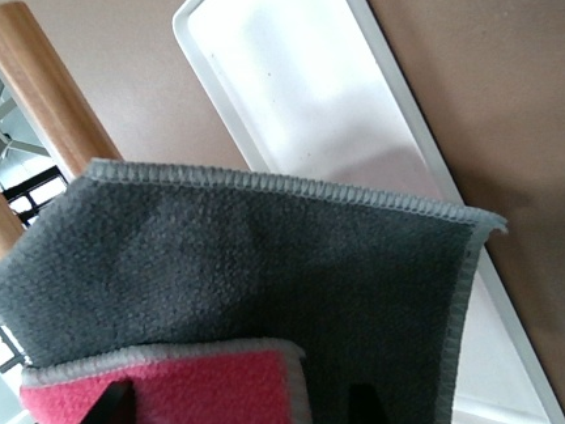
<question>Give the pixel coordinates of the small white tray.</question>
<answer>[323, 114]</answer>
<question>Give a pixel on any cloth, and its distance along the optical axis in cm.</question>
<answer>[245, 274], 13.8 cm</answer>
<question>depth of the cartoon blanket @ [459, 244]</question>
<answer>Not in the image.</answer>
